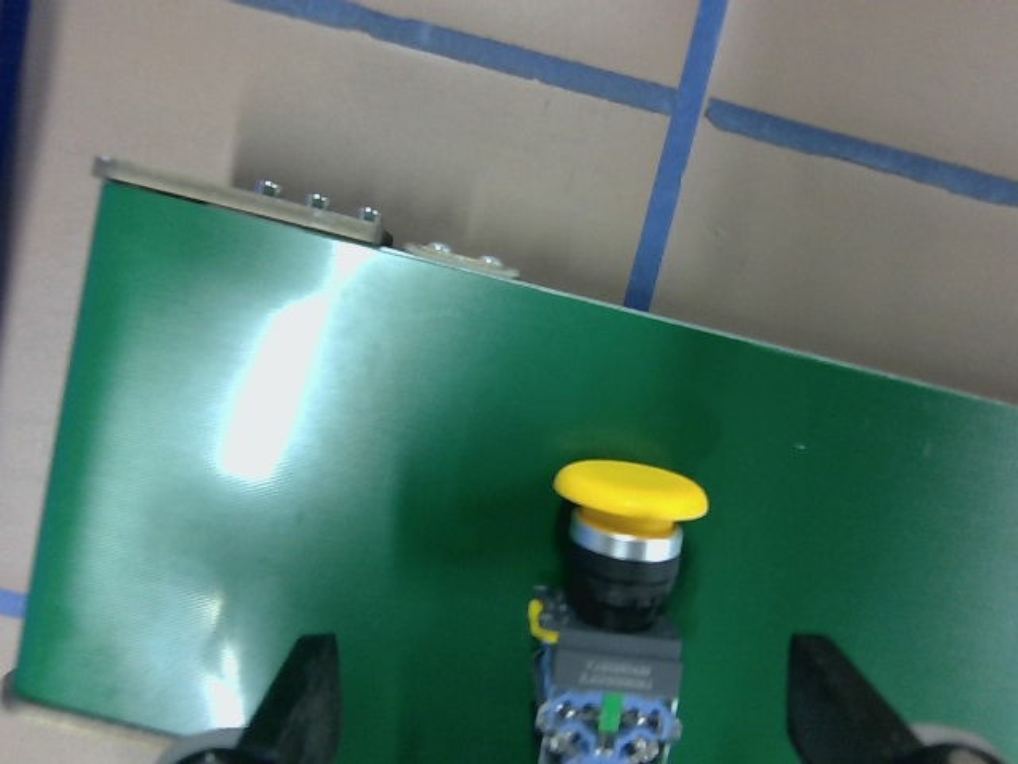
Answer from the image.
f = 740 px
As far as I can tell, the yellow-capped button at (624, 497) is 19.5 centimetres from the camera.
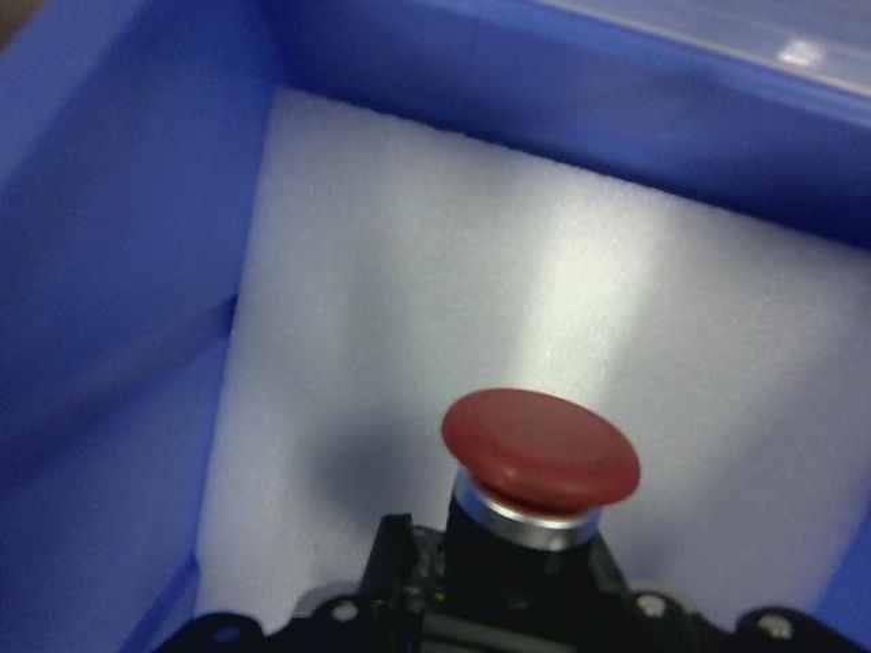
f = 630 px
As far as I can tell, the red-capped button at (536, 449) is 12.7 centimetres from the camera.
